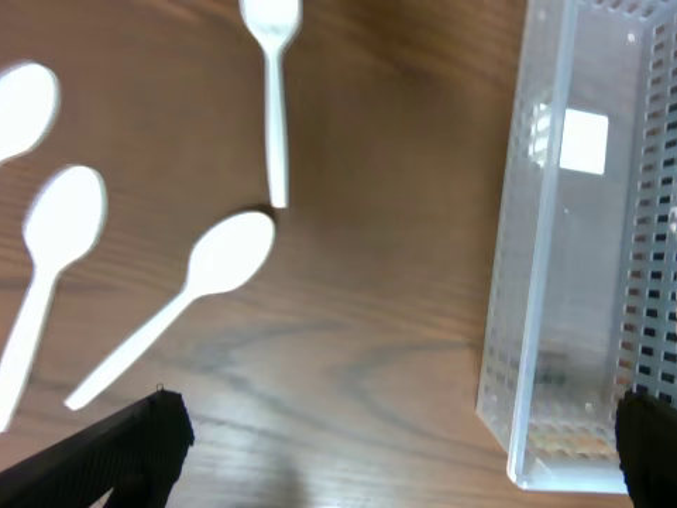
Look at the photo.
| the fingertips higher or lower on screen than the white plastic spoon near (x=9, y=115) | lower |
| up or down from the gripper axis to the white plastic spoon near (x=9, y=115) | up |
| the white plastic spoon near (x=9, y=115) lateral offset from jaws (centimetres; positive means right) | -23.6 |
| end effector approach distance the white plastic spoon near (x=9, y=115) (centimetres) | 21.4 |
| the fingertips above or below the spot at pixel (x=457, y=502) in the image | above |
